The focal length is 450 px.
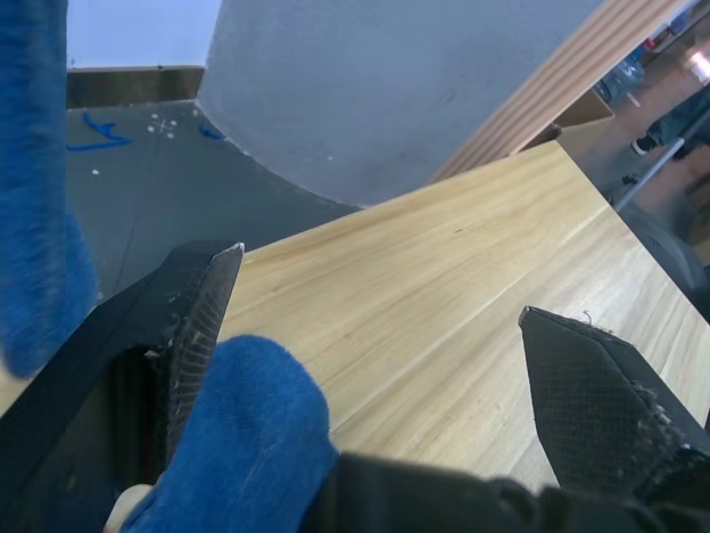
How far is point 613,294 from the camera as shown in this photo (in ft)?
1.306

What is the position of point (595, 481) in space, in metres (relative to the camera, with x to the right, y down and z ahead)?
(0.039, 0.034, 0.071)

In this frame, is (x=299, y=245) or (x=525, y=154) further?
(x=525, y=154)

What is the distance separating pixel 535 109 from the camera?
0.440 m

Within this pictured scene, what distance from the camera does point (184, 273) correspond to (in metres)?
0.072

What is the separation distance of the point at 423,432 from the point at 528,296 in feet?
0.511

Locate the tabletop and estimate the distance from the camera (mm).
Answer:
(471,257), 353 mm

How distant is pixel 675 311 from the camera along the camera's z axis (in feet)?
1.406

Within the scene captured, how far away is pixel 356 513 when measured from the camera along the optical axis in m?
0.038

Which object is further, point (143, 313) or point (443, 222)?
point (443, 222)

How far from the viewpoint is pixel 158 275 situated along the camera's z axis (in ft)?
0.234

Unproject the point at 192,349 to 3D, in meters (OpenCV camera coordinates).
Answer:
(-0.025, 0.013, 0.068)

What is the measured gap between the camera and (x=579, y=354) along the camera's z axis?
0.260ft

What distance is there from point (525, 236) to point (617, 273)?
4.29 inches

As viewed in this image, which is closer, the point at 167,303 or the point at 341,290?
the point at 167,303

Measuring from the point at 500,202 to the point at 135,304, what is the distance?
38.4cm

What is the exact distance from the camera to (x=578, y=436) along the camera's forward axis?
76 millimetres

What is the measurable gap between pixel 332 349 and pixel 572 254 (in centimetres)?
26.3
